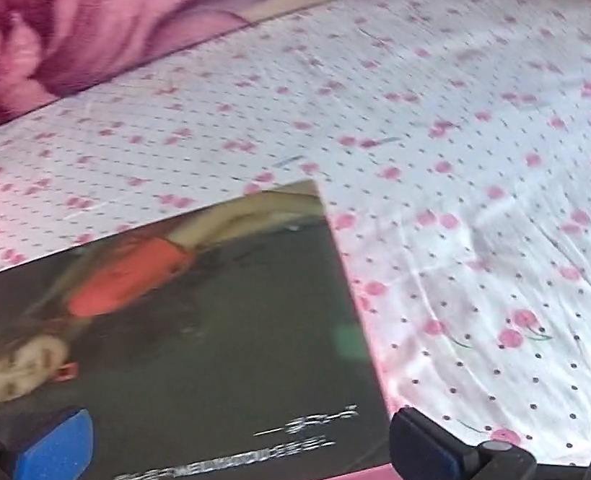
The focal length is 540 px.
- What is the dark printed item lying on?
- A patterned white sheet.
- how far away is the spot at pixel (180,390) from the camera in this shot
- 24.7 centimeters
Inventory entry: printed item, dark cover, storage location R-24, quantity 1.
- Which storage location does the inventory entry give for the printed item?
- The storage location given is R-24.
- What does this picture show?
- A dark printed book or card with a picture of a person lies on a white sheet with a pink cherry-like print, with gripper fingers at the bottom edge.
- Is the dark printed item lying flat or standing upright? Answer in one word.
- Flat
